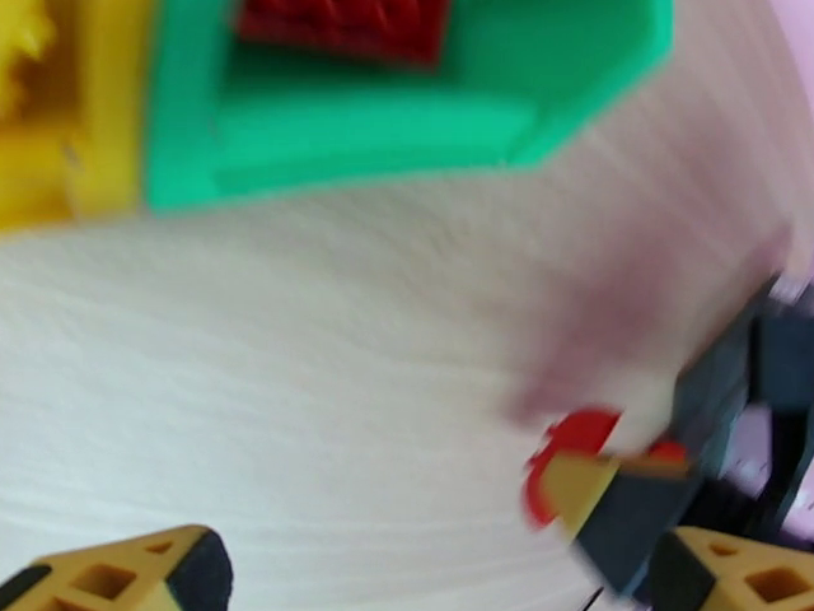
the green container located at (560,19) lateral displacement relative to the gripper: 1.3 inches to the right
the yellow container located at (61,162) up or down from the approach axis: up
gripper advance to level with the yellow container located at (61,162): 1.0 inches
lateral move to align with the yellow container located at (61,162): 2.9 inches to the left
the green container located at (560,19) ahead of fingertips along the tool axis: 3.9 inches
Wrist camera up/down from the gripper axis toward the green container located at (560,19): up
